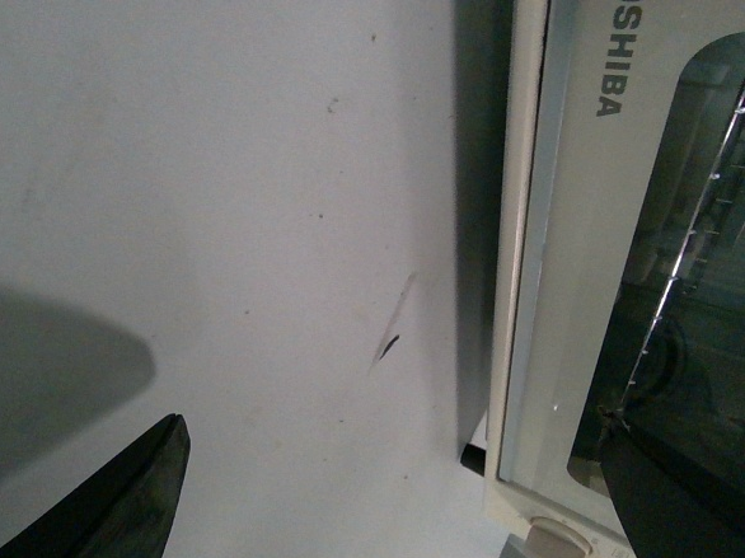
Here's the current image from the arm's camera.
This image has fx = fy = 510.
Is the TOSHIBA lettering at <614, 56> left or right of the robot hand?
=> right
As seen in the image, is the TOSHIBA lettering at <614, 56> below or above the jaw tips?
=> above
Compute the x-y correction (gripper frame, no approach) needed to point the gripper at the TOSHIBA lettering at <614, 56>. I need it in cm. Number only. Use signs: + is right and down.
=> [6.5, -6.1]
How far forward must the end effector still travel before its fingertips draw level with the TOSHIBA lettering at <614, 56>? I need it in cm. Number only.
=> 7.2
